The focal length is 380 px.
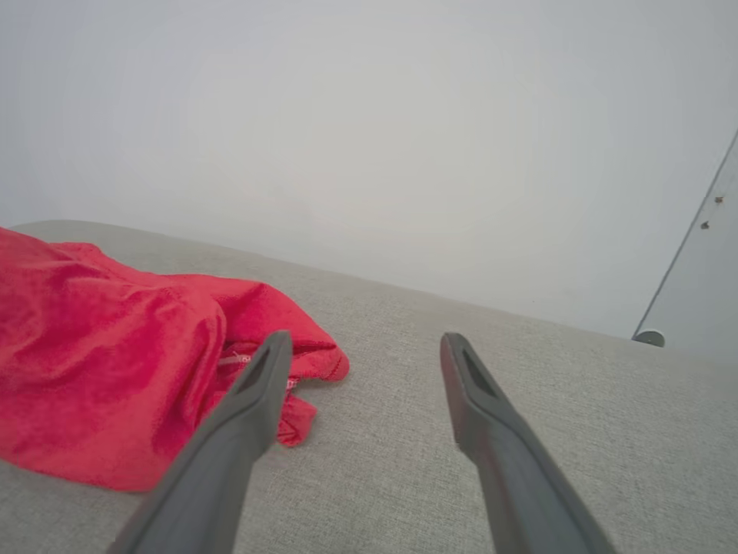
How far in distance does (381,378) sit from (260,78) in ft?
1.600

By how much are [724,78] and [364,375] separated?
520mm

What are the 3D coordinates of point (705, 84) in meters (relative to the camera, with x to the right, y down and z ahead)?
(0.385, -0.220, 0.427)

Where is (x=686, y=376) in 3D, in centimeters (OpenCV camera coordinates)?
(29.4, 9.2, 35.3)

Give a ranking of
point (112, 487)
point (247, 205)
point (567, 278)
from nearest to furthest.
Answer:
point (112, 487), point (567, 278), point (247, 205)

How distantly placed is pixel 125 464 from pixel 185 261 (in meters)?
0.306

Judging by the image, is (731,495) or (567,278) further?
(567,278)

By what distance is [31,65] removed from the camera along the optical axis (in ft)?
2.153

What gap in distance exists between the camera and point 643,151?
477 mm

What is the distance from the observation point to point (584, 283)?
1.879 ft

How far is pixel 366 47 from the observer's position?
1.655ft

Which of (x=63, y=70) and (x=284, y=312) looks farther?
(x=63, y=70)

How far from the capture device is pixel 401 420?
260mm

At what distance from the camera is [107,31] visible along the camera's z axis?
586mm

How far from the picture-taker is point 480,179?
0.548 meters

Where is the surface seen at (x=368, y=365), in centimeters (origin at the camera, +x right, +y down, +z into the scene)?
(0.0, 7.1, 30.5)

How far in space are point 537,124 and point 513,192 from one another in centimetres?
9.3

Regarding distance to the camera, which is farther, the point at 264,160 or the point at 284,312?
the point at 264,160

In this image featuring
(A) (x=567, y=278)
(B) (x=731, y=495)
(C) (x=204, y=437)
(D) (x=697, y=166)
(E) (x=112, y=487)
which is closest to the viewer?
(C) (x=204, y=437)

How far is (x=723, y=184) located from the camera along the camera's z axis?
1.730 ft

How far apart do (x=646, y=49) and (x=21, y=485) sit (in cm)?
67.4

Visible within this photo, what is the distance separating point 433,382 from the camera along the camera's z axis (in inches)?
11.59

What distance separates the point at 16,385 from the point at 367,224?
0.490 m
